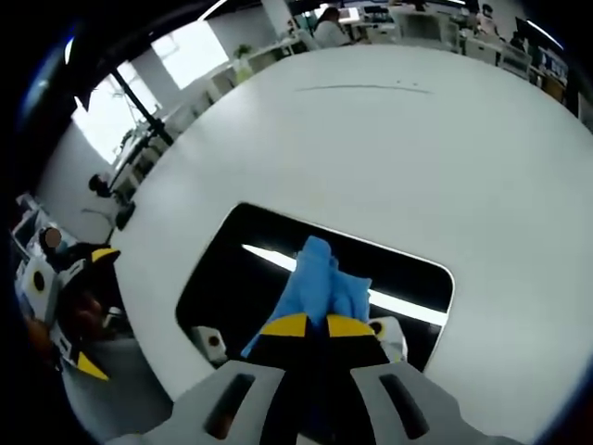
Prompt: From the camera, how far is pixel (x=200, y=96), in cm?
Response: The depth is 329.2 cm.

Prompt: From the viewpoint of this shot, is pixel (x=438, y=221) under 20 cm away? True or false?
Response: True

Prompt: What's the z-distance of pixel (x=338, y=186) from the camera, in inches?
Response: Maybe 7.5 in.

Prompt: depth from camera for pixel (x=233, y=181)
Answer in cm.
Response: Roughly 25.5 cm.

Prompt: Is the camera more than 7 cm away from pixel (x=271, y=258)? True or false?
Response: True

